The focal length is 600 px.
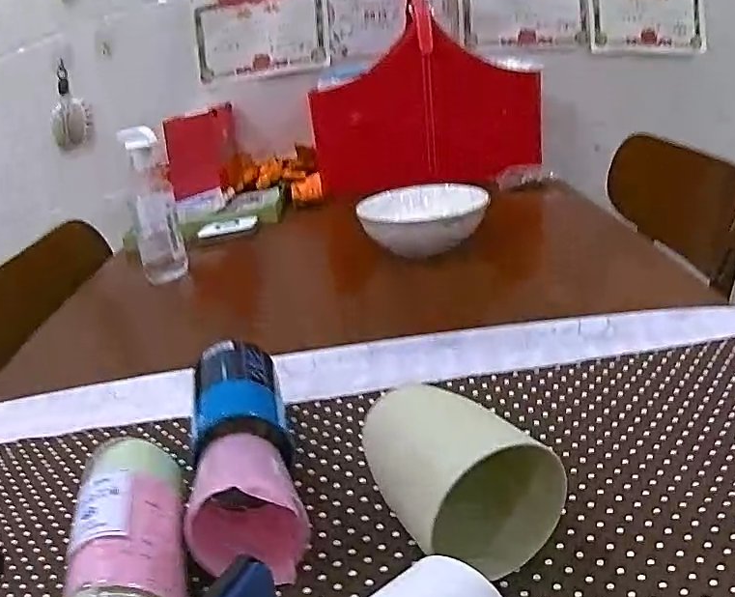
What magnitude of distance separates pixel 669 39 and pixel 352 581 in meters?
1.297

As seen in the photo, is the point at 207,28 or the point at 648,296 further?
the point at 207,28

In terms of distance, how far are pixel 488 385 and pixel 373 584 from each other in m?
0.198

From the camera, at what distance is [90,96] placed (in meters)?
1.177

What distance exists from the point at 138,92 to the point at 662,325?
44.99 inches

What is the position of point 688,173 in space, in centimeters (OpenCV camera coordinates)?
(49.8, -21.8, 84.6)

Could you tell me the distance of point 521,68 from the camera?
3.247 ft

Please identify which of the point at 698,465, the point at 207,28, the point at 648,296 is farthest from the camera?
the point at 207,28

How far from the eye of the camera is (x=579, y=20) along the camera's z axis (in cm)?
112.4

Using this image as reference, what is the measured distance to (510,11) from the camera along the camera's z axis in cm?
112.4

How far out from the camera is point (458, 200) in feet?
2.582

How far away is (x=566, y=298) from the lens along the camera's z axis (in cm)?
56.1

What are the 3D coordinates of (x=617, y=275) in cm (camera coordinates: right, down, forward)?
(26.5, -2.9, 60.1)

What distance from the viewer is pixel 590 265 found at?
63.6cm

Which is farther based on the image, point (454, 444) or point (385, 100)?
point (385, 100)

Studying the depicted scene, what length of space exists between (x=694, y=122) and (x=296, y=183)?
896 mm

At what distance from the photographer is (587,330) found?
1.614ft
